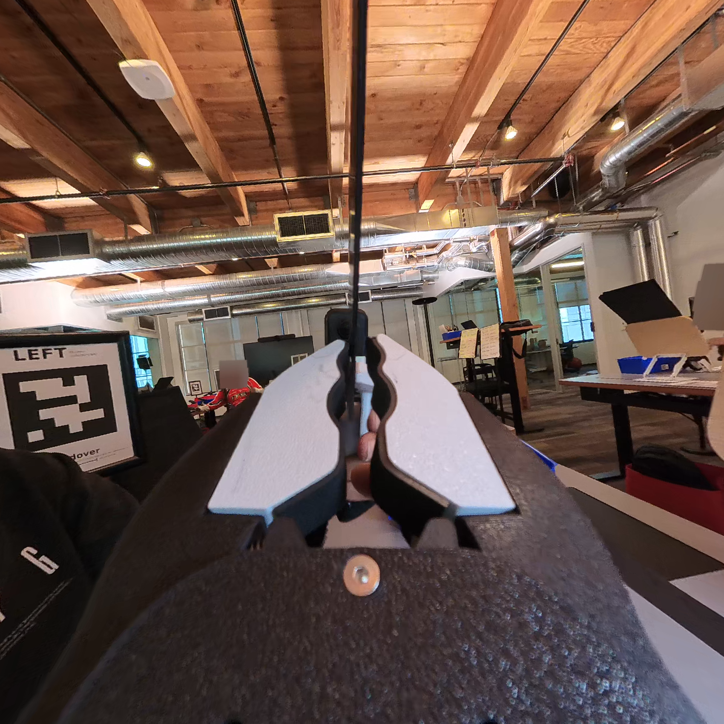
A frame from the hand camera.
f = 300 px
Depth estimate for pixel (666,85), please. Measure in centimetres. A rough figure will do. ~305 centimetres.
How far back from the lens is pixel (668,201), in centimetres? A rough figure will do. ~400 centimetres.
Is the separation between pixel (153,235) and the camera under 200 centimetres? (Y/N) N.
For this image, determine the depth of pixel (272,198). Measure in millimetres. ~4078 millimetres.
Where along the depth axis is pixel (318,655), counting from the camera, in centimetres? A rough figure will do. ~4 centimetres.
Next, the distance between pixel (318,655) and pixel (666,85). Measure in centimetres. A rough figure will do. ~514 centimetres.
